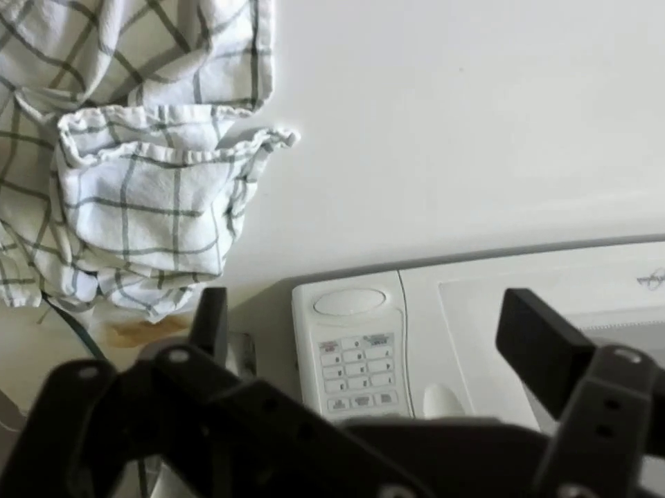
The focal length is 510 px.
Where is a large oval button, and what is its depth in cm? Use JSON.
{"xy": [350, 301], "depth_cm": 46.3}
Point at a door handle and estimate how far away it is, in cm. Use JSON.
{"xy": [444, 402], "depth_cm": 39.7}
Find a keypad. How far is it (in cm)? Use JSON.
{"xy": [358, 362], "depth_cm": 42.9}
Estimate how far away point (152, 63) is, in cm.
31.6
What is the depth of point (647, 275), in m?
0.45
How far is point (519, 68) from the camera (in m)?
0.34
